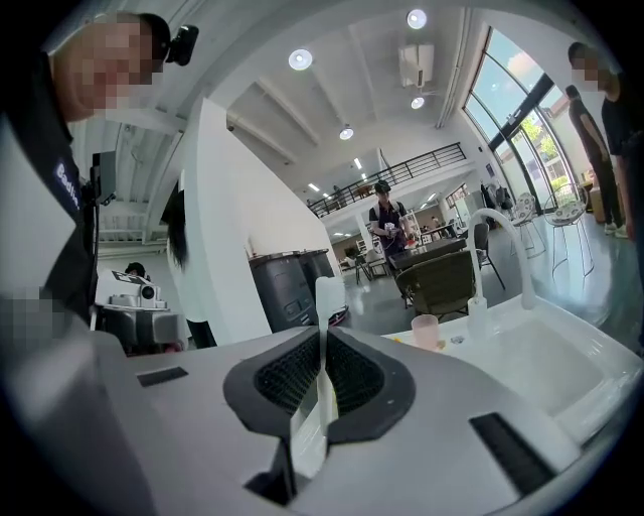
So how far away from us is the cup at (425,331) in this picture? Reply in plain English.
Answer:
The depth at the cup at (425,331) is 0.36 m.
So how far away from us is the spot at pixel (291,301) in this picture? Reply in plain English.
Answer:
The depth at the spot at pixel (291,301) is 1.25 m.
So how far away from us is the spot at pixel (433,212) in this picture? Reply in plain English.
Answer:
The depth at the spot at pixel (433,212) is 5.84 m.
